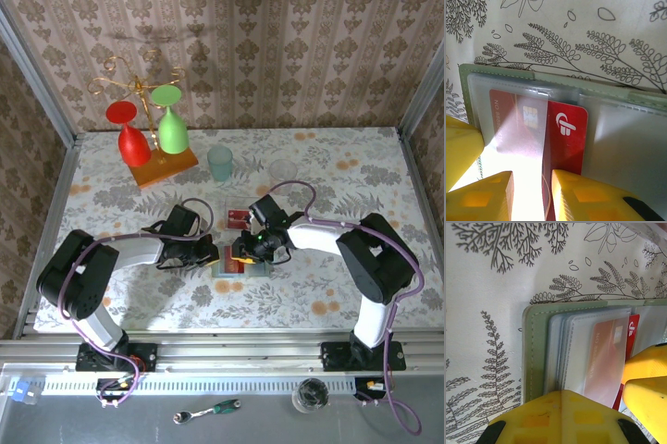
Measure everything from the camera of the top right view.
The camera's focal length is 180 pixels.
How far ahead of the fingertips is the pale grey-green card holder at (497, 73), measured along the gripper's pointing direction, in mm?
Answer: 35 mm
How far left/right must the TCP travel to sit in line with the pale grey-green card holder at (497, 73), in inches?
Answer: Left: 0.8 in
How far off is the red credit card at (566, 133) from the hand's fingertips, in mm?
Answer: 32 mm
